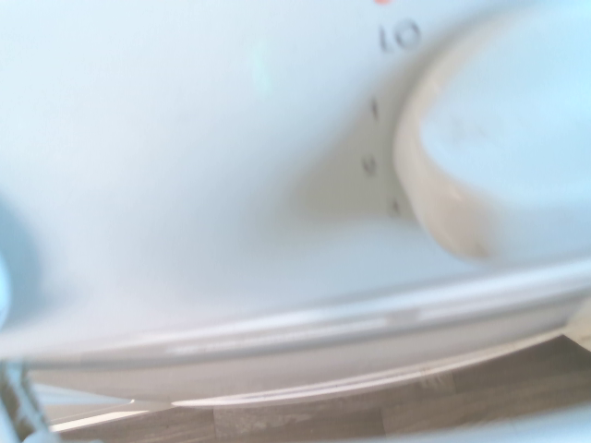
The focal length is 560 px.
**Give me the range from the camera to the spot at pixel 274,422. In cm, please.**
approximately 99.5 centimetres

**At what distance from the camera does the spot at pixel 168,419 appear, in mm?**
approximately 998 millimetres

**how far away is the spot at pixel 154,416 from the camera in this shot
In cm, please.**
approximately 99.9 centimetres

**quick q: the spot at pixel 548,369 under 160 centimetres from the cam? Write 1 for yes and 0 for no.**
1

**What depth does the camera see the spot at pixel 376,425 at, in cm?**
approximately 99.1 centimetres

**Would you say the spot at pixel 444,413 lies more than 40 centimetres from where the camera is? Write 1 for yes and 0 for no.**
1

